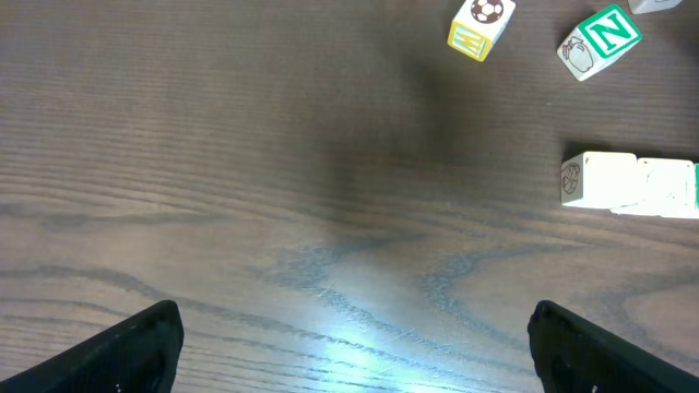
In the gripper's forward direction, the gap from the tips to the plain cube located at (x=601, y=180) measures 120 mm.
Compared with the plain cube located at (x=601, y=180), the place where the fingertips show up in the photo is lower.
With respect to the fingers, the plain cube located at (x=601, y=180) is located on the right.
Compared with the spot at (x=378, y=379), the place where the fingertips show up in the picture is higher.
